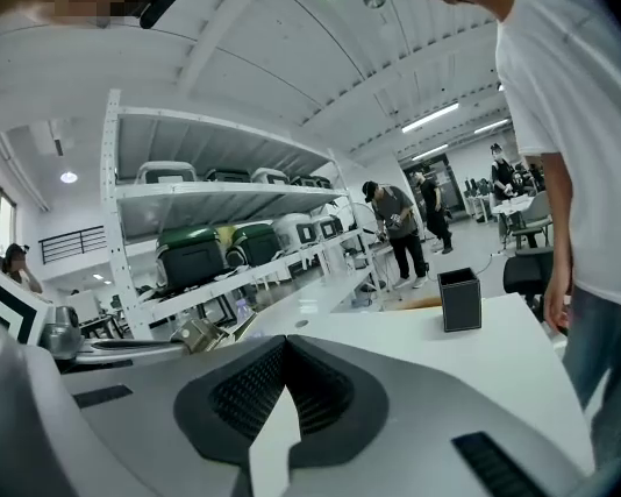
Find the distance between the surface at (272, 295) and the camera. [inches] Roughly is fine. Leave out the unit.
147
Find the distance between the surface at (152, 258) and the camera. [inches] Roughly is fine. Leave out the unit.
135
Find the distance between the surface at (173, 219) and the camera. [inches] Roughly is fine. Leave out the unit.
32
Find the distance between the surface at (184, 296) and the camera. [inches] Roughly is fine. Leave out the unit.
19
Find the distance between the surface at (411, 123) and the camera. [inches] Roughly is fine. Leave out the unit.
102
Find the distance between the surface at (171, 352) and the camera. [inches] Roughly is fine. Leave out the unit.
5
